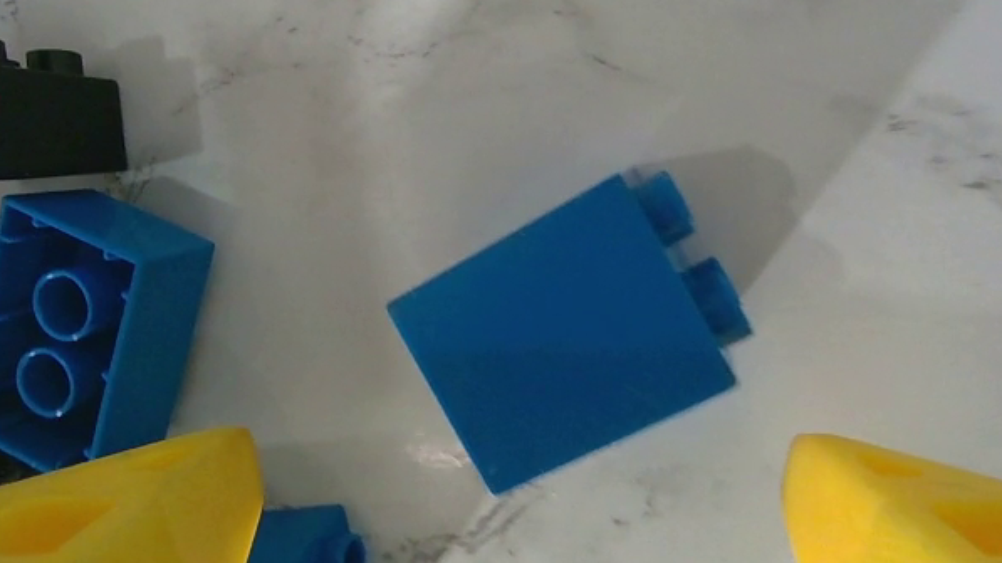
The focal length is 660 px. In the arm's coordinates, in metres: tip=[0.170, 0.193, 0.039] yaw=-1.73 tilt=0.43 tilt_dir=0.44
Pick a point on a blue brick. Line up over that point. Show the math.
Blue brick: at (561, 333)
Spot straight below the gripper: (525, 461)
Gap right in the image: about 0.005 m
Gap up in the image: about 0.019 m
Image right, in the arm's axes = (cos(yaw), sin(yaw)) = (cos(-1.73), sin(-1.73)) = (-0.159, -0.987)
Image up, in the arm's axes = (-sin(yaw), cos(yaw)) = (0.987, -0.159)
Move = gap right * image right + gap up * image up = 0.005 * (-0.159, -0.987) + 0.019 * (0.987, -0.159) = (0.018, -0.008) m
New position = tip + move = (0.170, 0.193) + (0.018, -0.008) = (0.188, 0.185) m
Length of the move = sqrt(0.018^2 + (-0.008)^2) = 0.01970 m
Lined up already (within 0.02 m)? 0.01970 < 0.02, so yes
